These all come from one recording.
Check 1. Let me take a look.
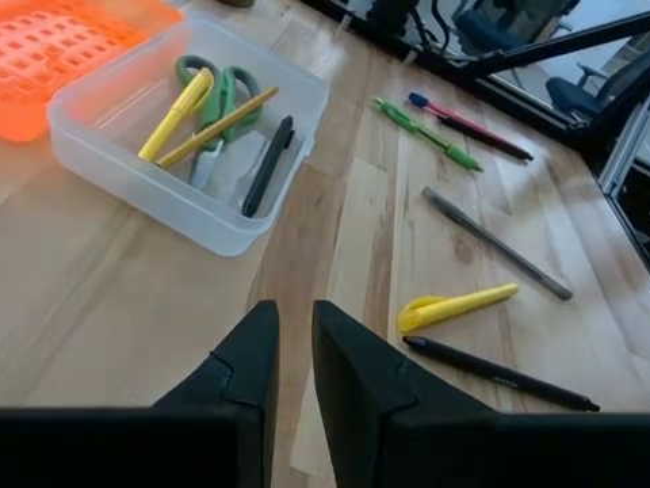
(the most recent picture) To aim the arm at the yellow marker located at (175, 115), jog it 2.7 inches to the left and 1.5 inches up.
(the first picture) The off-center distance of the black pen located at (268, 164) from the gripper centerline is 0.2 inches to the left.
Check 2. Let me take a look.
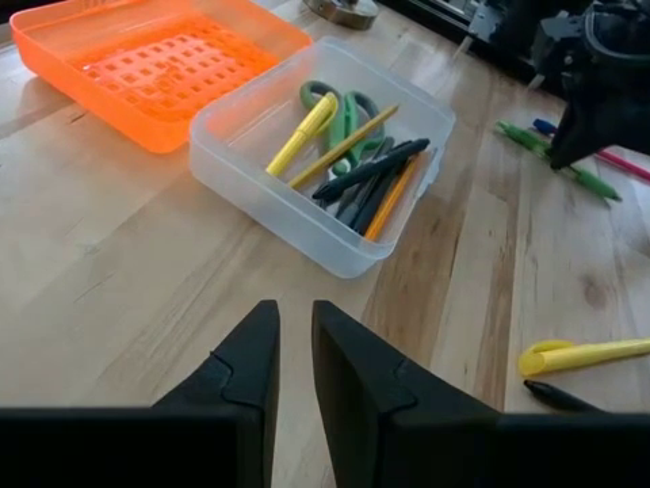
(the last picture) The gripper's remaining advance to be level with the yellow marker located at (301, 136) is 8.5 inches.
